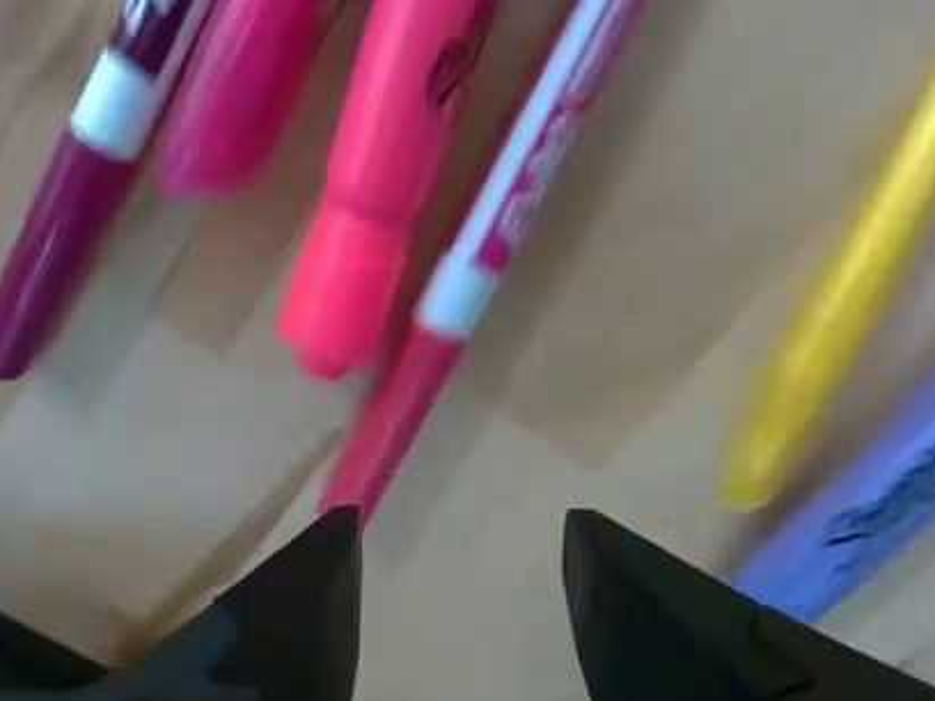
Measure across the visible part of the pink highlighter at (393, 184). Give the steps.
True span ≈ 1.6 cm
Edges: (327, 163), (430, 196)
Span in pixels = √((430 - 327)² + (196 - 163)²) = 108 px
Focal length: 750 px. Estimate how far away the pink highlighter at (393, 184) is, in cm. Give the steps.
Distance from the camera = focal length · true span / span in pixels = 750 · 1.6 / 108 = 11.1 cm
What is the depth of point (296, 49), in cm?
11.2
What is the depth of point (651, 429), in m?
0.143
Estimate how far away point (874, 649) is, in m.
0.165
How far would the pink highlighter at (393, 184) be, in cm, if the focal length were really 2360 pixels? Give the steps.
Distance from the camera = focal length · true span / span in pixels = 2360 · 1.6 / 108 = 35.0 cm
